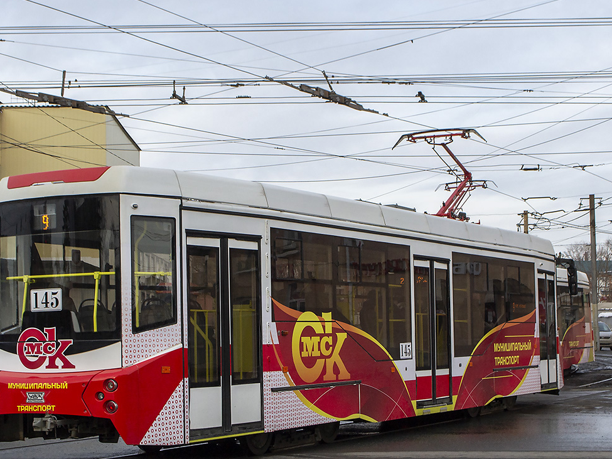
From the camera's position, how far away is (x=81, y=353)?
27.5ft

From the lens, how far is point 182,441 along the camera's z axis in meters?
8.64

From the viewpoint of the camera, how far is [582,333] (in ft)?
84.3

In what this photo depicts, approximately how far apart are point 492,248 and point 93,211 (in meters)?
8.40

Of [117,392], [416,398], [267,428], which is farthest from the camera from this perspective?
[416,398]

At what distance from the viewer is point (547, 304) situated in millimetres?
16815

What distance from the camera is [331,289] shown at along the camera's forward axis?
35.6 feet

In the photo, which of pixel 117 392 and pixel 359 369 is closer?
pixel 117 392

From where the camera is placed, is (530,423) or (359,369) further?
(530,423)

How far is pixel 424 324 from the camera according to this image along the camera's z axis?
12.8 m

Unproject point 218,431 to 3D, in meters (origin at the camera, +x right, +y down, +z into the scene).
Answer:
(-0.95, 2.17, 9.04)

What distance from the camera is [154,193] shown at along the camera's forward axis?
346 inches

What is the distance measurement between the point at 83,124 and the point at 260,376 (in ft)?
87.0

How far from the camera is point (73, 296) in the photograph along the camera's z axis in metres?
8.49

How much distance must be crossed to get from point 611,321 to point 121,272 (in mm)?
59018

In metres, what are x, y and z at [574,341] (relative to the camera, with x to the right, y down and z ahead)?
(7.75, 3.25, 24.69)

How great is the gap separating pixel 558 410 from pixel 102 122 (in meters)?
22.3

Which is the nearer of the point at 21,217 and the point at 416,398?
the point at 21,217

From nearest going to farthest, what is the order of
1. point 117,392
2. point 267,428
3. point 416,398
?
point 117,392
point 267,428
point 416,398

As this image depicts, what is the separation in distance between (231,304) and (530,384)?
27.6ft

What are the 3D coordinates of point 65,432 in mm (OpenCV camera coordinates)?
(-2409, 2038, 8374)

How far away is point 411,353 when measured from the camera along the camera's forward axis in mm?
12388

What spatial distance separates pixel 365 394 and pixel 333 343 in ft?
3.30
